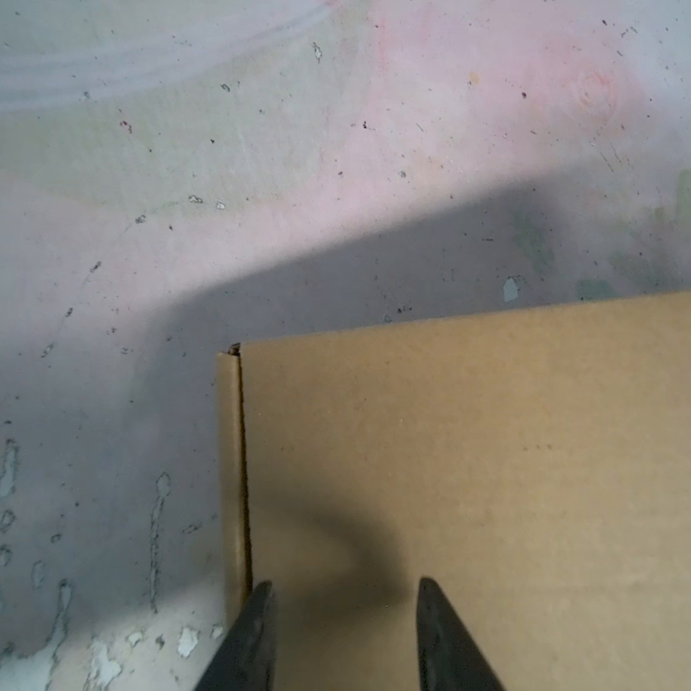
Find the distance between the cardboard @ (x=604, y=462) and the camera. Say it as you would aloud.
Eleven centimetres.
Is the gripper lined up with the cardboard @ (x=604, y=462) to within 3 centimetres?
No.
